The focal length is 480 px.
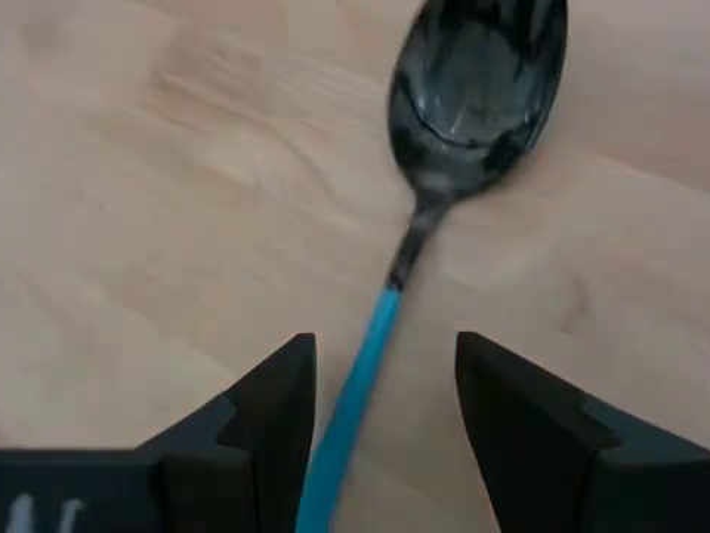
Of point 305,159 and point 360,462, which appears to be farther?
point 305,159

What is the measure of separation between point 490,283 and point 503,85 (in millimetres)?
50

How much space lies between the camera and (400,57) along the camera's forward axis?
0.13 meters

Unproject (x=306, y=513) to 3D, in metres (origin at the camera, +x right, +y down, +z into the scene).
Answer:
(-0.011, 0.057, 0.110)

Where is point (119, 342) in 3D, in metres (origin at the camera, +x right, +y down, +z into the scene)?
(-0.069, 0.022, 0.137)

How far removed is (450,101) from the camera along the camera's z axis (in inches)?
4.83

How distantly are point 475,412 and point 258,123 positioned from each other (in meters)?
0.11

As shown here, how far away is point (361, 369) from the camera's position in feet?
0.38

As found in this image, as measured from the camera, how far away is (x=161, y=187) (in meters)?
0.15

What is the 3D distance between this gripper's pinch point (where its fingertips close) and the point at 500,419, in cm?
3.3

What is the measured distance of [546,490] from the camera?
6.8cm

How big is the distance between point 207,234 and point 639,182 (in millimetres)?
121

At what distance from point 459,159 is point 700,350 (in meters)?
0.07

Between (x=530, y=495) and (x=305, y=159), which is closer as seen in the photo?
(x=530, y=495)

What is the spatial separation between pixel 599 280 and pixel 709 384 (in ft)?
0.10

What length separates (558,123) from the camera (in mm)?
136

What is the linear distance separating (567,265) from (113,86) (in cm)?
16.8

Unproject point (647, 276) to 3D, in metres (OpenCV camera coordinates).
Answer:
(0.071, 0.002, 0.117)

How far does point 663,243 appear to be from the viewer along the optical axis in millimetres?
119

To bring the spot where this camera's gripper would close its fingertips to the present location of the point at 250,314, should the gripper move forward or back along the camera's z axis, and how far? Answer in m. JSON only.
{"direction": "forward", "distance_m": 0.023}

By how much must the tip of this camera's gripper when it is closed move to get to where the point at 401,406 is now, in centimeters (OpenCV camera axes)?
(0.5, 1.5, 0.8)

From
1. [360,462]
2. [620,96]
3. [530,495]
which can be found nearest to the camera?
[530,495]

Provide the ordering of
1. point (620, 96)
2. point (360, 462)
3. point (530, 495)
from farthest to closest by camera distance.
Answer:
1. point (620, 96)
2. point (360, 462)
3. point (530, 495)

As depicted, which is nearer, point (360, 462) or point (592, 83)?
point (360, 462)

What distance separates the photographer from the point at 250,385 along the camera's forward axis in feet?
0.25

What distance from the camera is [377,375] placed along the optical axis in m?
0.12

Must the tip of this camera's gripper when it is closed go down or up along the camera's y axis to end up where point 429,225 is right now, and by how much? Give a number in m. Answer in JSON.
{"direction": "up", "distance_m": 0.030}
